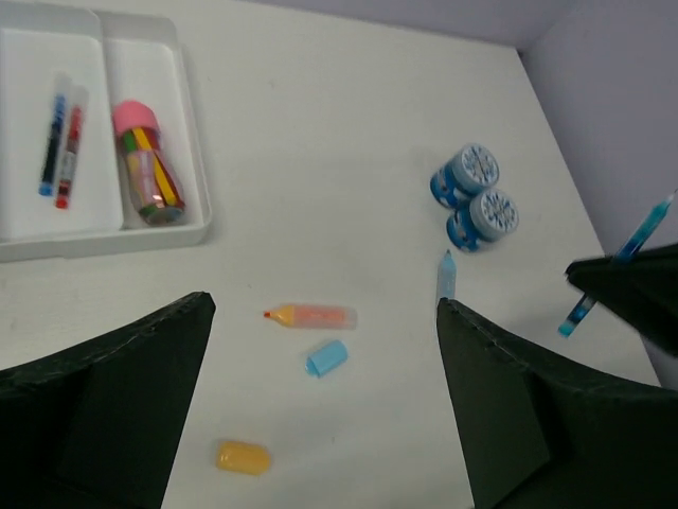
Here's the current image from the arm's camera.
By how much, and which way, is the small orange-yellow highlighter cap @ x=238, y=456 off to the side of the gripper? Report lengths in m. Something like 0.083 m left.
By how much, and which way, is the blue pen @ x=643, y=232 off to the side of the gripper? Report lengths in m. Something like 0.206 m right.
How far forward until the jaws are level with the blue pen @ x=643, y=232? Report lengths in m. 0.105 m or so.
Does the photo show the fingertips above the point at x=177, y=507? Yes.
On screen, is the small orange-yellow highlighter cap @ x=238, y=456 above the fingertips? No.
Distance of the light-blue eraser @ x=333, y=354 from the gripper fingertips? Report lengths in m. roughly 0.294 m
